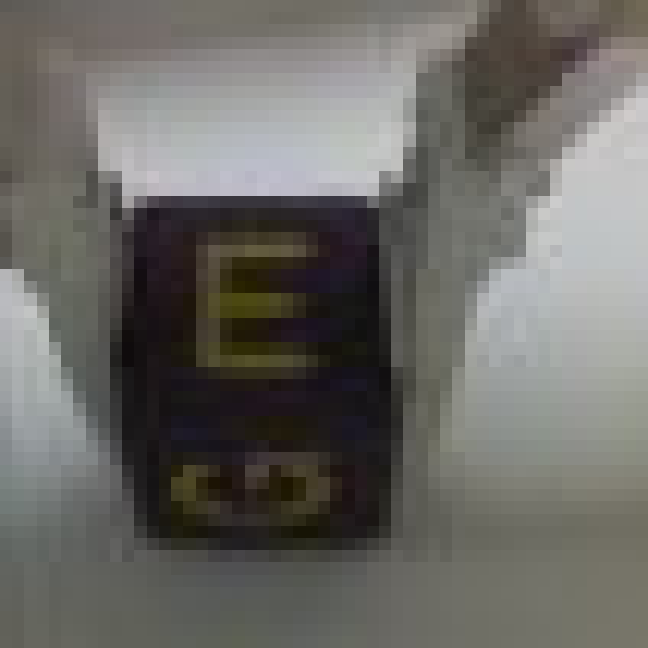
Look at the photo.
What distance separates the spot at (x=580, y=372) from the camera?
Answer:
about 8.4 inches
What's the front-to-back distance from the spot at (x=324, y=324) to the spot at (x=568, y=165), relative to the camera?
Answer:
about 1.9 inches
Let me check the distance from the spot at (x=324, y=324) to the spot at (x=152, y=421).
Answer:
about 1.1 inches
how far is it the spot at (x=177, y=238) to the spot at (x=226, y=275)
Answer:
about 0.4 inches
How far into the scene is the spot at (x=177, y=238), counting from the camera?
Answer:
about 7.8 inches
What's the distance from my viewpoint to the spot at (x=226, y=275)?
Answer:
about 7.6 inches
